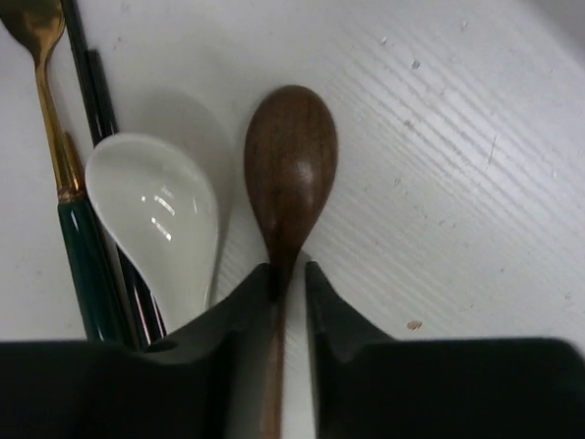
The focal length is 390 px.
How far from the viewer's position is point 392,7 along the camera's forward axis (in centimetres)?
12.6

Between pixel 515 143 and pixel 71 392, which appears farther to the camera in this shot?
pixel 515 143

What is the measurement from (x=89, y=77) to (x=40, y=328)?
4.18 inches

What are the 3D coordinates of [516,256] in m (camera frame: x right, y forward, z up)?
(0.085, 0.144, -0.014)

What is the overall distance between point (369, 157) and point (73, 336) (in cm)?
14.2

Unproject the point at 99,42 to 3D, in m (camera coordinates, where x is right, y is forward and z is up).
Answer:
(-0.066, 0.135, 0.061)

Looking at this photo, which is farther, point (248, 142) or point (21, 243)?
point (21, 243)

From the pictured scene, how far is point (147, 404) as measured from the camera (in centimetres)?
4.1

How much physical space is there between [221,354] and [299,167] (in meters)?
0.074

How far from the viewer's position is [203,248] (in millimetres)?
138

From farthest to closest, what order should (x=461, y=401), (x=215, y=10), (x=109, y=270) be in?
(x=109, y=270) → (x=215, y=10) → (x=461, y=401)

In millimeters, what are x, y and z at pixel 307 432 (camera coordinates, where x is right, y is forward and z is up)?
(7, 169, -94)

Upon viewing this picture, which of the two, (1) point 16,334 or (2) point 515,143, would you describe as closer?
(2) point 515,143

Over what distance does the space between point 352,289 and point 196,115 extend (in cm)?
8.7

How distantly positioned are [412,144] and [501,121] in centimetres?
3.2

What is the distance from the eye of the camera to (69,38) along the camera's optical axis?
13.3 centimetres

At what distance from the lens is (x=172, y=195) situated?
130mm

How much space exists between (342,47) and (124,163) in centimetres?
8.1

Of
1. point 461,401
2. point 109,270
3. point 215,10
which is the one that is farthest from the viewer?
point 109,270

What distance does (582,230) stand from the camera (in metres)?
0.140

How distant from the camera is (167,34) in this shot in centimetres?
13.3

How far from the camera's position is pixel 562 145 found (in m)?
0.133

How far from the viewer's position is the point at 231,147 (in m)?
0.141
